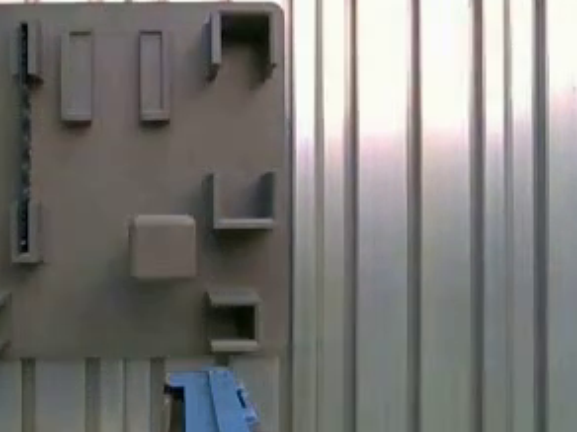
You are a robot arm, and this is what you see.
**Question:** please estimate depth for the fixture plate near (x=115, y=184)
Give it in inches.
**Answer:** Approx. 18.2 in

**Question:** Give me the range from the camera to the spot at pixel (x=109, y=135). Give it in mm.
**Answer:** Approx. 462 mm

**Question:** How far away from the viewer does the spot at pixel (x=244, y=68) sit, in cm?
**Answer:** Approx. 47.8 cm

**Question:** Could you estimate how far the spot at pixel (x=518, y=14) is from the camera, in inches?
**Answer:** Approx. 20.3 in

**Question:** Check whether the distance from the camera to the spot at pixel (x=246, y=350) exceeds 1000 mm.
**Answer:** No

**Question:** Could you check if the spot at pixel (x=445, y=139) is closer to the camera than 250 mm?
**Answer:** No

